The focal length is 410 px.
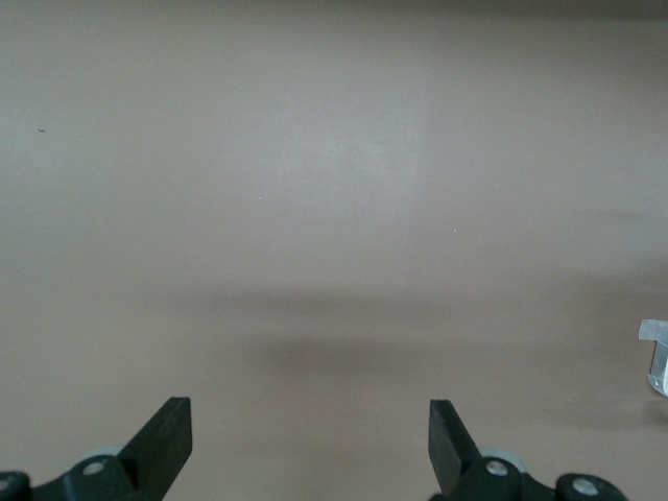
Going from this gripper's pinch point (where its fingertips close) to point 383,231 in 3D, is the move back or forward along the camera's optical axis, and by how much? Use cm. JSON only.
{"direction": "forward", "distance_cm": 40.1}

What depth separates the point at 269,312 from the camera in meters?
0.57

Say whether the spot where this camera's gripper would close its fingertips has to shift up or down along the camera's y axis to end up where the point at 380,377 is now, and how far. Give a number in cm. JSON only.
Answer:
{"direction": "down", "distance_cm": 11.5}

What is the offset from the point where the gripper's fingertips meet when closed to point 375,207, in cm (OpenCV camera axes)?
(6.3, -12.9, 39.7)

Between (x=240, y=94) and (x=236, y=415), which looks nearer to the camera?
(x=240, y=94)

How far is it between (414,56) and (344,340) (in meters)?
0.40

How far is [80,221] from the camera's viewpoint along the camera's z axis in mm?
561

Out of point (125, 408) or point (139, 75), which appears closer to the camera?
point (139, 75)

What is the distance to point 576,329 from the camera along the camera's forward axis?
581mm

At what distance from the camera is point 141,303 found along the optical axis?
573mm

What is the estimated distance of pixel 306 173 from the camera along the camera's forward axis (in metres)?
0.56

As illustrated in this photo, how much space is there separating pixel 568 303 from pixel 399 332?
0.25m

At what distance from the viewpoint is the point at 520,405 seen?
1.941ft

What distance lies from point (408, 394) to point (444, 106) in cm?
40.8

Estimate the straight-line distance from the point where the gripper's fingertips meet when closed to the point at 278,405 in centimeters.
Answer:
46.0

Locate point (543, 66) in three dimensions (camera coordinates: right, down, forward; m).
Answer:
(0.279, -0.256, 0.544)

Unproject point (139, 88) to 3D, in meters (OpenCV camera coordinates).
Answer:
(-0.268, -0.226, 0.543)

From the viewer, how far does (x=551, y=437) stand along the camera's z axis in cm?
59.7

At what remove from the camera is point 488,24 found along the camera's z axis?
53.8 centimetres

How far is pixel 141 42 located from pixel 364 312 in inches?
18.76

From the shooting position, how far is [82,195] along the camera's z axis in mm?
557

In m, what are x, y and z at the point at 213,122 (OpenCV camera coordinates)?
(-0.168, -0.180, 0.548)

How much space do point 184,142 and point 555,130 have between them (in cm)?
51.0

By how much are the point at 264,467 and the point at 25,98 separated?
0.62 m

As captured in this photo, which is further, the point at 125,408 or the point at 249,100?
the point at 125,408
